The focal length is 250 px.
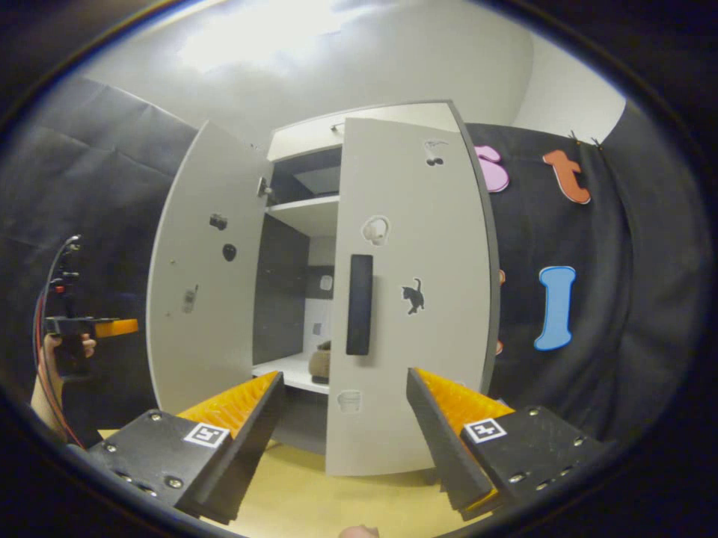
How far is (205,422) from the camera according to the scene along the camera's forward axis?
66 millimetres

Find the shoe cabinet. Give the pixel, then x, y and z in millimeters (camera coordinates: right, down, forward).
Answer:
(312, 217), at (-105, -135, 526)

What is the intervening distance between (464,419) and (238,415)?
103 millimetres

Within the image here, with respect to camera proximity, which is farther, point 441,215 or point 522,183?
point 522,183

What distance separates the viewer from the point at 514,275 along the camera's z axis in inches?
22.13

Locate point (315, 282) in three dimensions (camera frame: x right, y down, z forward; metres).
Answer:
(-0.125, 0.045, 0.676)

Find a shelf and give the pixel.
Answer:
(289,370)

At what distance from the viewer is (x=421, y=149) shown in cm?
33.1

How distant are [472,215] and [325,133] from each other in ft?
1.191

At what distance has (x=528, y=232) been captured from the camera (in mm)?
564

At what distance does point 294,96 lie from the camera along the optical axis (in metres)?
1.124

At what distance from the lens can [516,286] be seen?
1.825 feet

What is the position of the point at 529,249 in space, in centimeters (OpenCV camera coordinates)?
(49.0, -6.7, 55.7)

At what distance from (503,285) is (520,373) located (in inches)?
11.76

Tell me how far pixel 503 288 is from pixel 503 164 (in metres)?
0.455

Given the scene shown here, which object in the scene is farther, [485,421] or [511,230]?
[511,230]

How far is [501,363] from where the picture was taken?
532mm

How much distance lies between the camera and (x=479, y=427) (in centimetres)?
6.5
